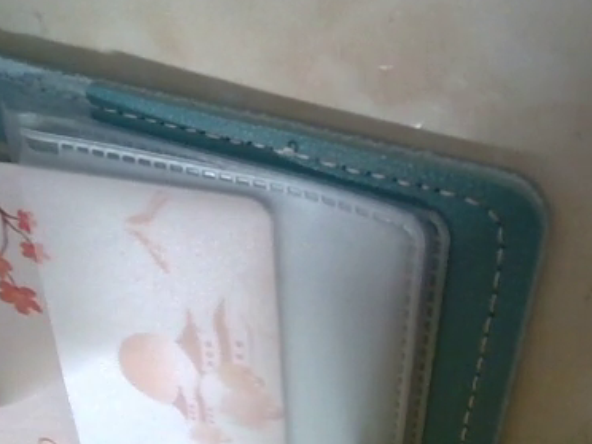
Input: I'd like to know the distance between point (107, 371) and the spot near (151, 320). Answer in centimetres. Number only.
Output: 1.5
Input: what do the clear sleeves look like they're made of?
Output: clear flexible plastic
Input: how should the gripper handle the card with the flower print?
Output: Grip it lightly by its edges so it doesn't bend or scratch.
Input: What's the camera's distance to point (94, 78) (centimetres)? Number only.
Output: 8.4
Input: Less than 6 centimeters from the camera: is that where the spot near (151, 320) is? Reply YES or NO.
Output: NO
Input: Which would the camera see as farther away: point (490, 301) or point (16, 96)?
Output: point (16, 96)
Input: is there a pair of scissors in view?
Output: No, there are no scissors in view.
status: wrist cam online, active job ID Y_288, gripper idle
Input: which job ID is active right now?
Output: Y_288
